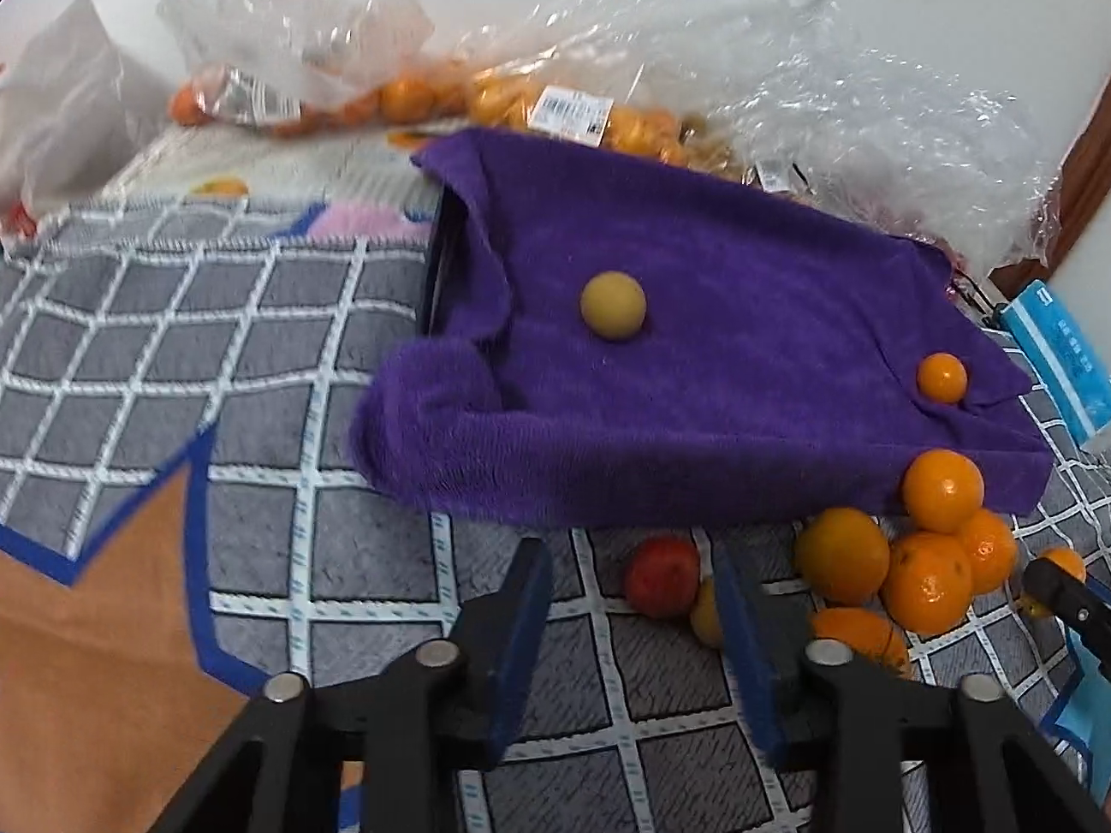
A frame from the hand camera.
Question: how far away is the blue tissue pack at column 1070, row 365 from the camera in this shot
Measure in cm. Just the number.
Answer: 34.1

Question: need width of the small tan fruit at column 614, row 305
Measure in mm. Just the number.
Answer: 27

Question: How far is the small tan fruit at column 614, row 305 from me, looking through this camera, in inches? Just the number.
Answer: 7.9

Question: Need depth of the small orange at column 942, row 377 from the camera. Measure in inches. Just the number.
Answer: 10.2

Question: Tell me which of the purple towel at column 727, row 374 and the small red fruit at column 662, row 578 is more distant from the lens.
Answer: purple towel

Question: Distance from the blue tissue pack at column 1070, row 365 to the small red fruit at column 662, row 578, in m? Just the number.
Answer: 0.436

